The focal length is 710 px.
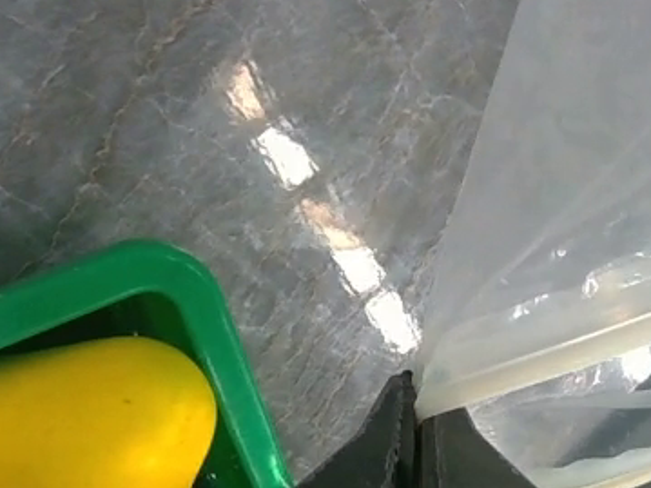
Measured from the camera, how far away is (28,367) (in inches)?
6.92

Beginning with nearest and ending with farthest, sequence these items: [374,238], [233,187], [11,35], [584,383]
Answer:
[11,35] < [233,187] < [374,238] < [584,383]

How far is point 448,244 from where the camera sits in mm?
282

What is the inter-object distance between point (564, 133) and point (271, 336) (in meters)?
0.15

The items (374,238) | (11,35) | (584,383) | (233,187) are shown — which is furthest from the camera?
(584,383)

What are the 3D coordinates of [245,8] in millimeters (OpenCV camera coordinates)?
(-25, -75, 239)

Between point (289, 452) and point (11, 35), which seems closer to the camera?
point (11, 35)

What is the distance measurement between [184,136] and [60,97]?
3.6cm

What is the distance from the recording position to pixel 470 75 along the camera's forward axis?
273 mm

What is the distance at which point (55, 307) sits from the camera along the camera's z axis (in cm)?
17.2

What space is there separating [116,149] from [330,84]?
74mm

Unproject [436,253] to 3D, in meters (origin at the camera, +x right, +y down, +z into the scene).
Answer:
(0.044, 0.004, 0.281)

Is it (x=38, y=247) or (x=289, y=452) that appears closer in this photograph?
(x=38, y=247)

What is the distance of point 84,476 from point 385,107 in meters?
0.16

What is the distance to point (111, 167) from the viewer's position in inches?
9.15

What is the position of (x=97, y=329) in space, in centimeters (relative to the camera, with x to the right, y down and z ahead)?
(-6.1, 2.3, 20.1)

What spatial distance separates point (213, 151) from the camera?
0.797 feet

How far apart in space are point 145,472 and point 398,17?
174mm

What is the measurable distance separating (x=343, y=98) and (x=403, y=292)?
77 millimetres

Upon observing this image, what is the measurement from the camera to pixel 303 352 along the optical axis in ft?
0.87

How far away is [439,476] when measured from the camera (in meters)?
0.09

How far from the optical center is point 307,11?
0.25 m

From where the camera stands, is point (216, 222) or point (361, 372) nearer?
point (216, 222)
